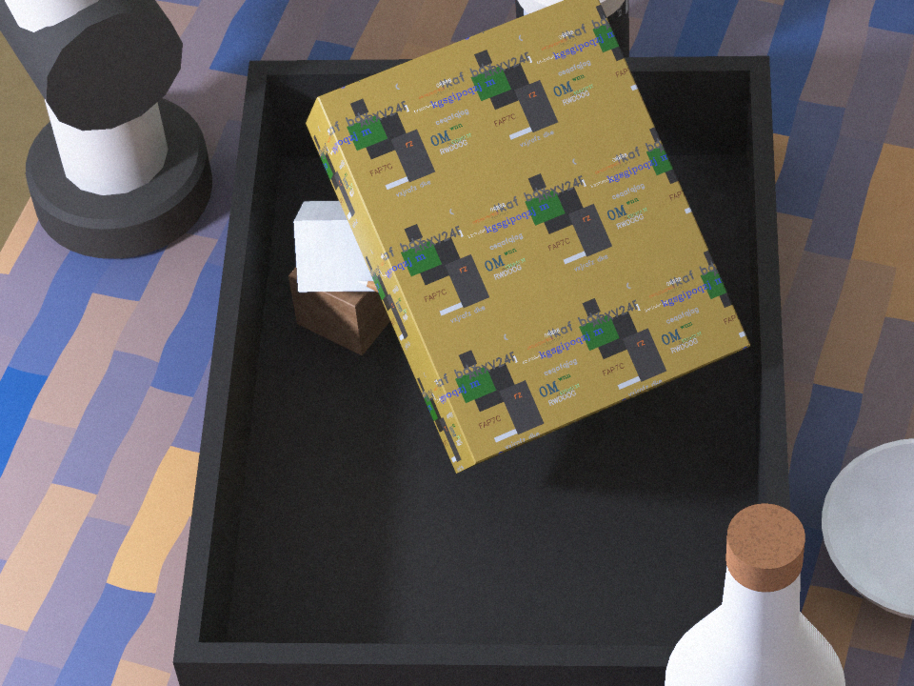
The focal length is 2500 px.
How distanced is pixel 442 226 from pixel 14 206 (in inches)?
45.28

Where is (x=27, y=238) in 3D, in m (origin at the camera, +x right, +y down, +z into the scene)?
(-0.254, -0.062, 1.478)

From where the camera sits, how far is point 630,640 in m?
1.285

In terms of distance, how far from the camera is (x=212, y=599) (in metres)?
1.257

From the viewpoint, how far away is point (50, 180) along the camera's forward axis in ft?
4.782

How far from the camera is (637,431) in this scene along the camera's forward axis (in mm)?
1365

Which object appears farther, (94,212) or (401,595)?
(94,212)

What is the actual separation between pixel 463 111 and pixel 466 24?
300 mm

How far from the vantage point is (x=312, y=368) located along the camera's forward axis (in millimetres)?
1404

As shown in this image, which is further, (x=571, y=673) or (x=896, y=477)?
(x=896, y=477)

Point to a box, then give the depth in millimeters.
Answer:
[524,229], 1272 millimeters

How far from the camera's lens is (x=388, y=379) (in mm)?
1396

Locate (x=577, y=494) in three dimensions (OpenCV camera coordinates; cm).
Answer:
(6.5, 8.1, 134.2)

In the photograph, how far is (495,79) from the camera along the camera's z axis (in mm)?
1280

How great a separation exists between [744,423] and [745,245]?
0.413ft

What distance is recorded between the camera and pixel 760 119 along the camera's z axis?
1401mm

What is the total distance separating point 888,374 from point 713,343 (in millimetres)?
149

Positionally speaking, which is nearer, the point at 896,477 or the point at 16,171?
the point at 896,477
